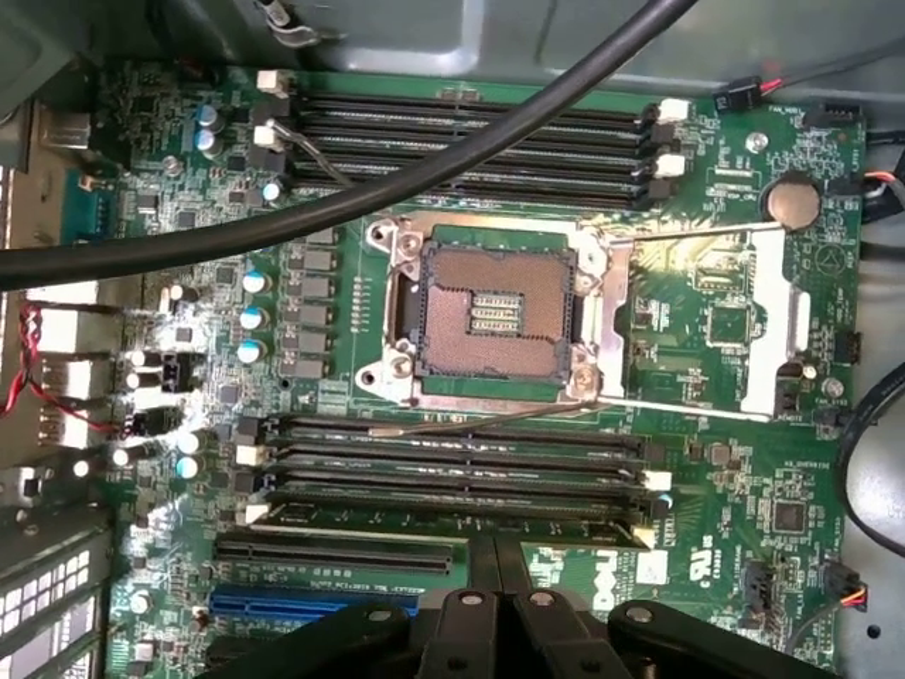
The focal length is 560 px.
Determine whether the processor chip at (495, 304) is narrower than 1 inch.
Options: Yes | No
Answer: No
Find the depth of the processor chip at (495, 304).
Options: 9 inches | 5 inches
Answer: 9 inches
